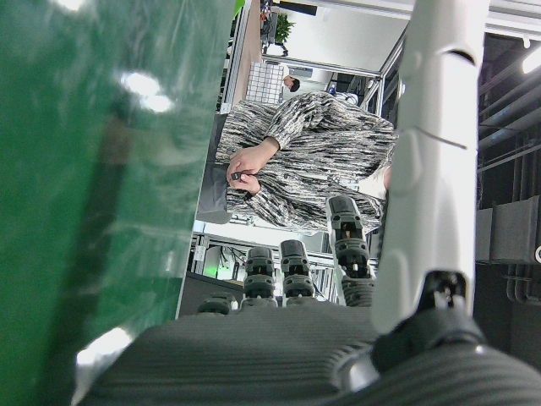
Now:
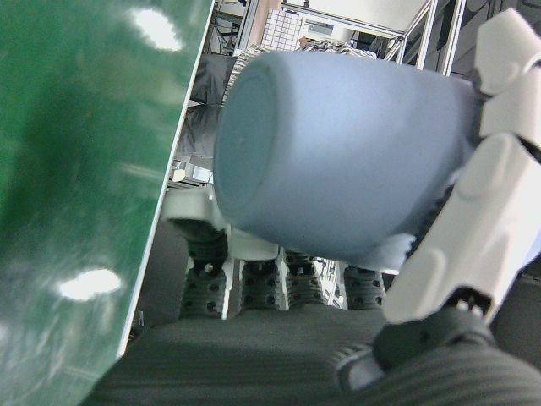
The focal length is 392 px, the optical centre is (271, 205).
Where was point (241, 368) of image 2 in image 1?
on the gripper
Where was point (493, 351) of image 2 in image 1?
on the gripper
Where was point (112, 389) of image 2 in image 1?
on the gripper
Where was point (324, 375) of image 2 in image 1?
on the gripper
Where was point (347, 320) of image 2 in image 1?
on the gripper
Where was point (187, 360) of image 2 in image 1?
on the gripper
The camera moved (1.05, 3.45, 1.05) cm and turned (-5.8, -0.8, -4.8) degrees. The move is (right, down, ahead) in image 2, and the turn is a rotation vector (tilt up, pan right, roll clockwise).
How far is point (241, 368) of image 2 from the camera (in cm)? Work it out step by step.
Match in image 1: it moves with the camera, so can't triangulate
Depth by eye ≈ 10.8 cm
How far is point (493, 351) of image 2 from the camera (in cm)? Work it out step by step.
Match in image 1: it moves with the camera, so can't triangulate
Depth by eye ≈ 9.2 cm
